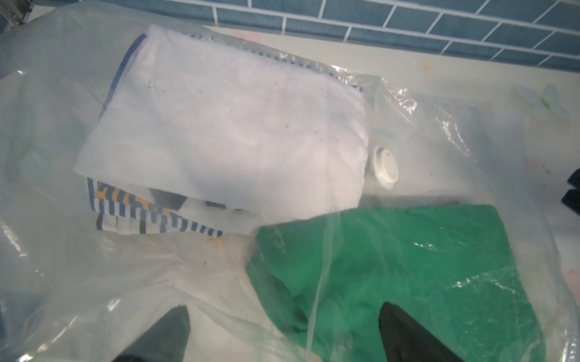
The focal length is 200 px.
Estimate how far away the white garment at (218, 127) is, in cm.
19.1
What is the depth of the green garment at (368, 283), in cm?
23.1
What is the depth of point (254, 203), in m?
0.185
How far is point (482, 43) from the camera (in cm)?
40.5
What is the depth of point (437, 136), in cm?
32.8
